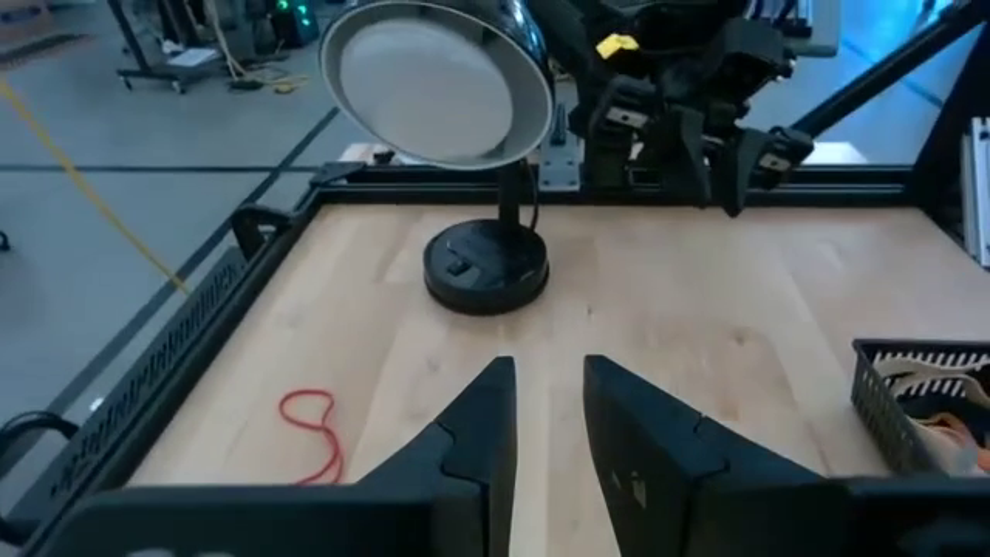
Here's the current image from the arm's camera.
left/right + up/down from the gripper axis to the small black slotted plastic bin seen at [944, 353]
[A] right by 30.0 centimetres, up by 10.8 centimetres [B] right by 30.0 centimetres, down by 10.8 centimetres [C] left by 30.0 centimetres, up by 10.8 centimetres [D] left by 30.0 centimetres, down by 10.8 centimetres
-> B
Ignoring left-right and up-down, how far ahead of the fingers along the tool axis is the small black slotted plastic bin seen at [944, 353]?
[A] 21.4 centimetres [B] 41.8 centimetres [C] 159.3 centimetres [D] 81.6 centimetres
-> A
